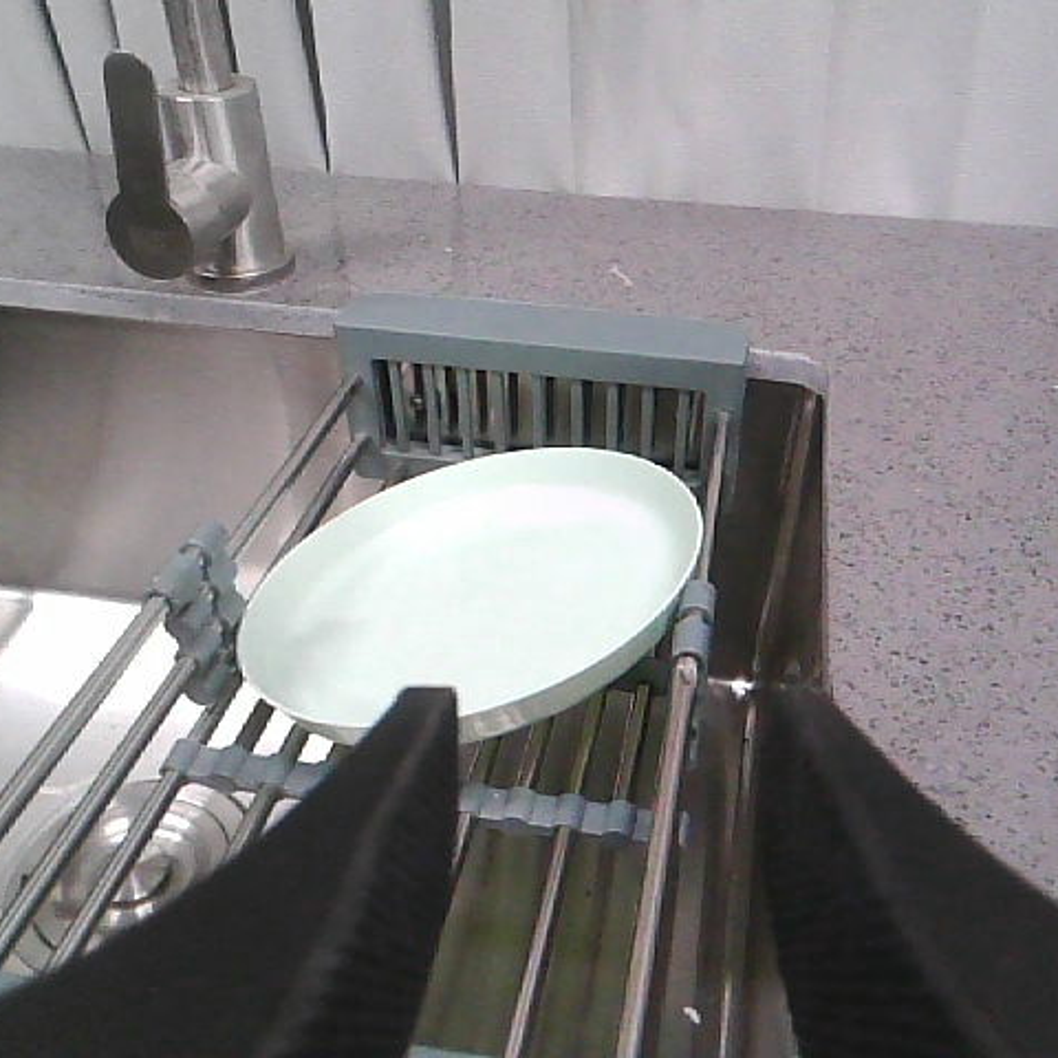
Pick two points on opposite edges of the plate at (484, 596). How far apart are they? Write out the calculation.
Physical size ≈ 17.6 cm
Endpoints: (244, 677), (700, 525)
Apparent size = √((700 − 244)² + (677 − 525)²) = 481 px
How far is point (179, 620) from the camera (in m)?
0.393
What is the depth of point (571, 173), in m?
0.654
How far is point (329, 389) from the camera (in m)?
0.548
